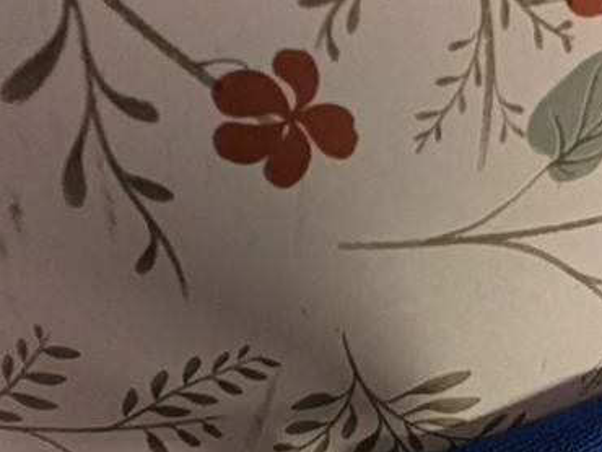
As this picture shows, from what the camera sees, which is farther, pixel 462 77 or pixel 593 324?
pixel 593 324

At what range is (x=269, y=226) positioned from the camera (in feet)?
0.25

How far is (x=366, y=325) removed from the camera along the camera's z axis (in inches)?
3.42

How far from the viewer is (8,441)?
8.6 centimetres

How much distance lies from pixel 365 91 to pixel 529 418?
7.7 cm

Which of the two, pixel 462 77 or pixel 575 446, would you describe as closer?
pixel 462 77

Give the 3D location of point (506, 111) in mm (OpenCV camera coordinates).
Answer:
(30, -17, 76)

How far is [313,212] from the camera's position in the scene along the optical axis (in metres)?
0.08

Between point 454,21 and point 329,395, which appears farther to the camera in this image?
point 329,395

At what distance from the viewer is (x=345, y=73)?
71mm

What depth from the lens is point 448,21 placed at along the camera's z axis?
2.74 inches

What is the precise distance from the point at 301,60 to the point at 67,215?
0.04 meters

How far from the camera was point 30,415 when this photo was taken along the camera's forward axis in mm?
84

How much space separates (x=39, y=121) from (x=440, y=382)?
0.255 ft

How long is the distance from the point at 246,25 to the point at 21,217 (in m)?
0.04

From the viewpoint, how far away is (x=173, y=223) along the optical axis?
75 millimetres

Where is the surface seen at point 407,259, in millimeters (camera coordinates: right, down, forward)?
(16, 5, 83)

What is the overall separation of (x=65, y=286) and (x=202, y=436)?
35mm

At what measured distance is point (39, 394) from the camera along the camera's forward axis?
8.3 centimetres

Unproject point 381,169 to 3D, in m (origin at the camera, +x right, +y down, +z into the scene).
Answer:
(0.011, -0.008, 0.077)
